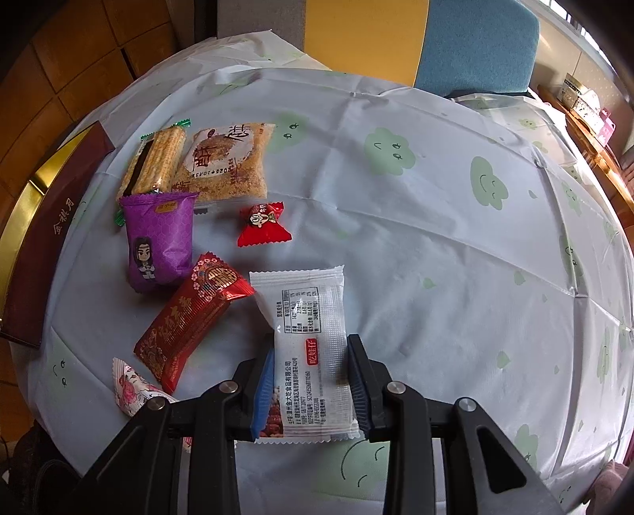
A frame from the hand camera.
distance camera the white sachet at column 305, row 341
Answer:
11 centimeters
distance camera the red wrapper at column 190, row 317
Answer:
11 centimeters
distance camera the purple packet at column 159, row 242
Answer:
11 centimeters
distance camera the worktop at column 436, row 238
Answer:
15 centimeters
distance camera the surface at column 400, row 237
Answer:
15 centimeters
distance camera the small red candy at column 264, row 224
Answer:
13 centimeters
